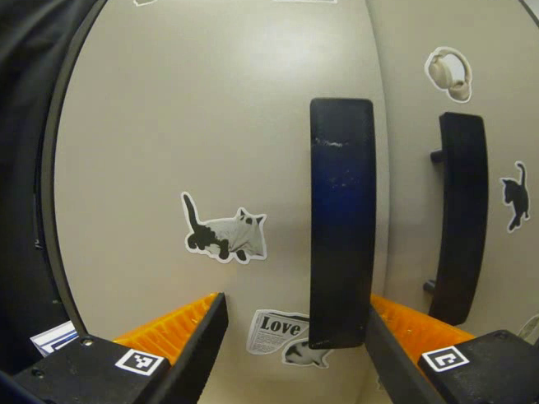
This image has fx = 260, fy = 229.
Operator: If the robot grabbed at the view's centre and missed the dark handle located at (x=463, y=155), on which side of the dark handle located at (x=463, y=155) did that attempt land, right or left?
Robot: left
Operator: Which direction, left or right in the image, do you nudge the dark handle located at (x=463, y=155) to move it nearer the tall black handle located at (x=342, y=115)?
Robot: left
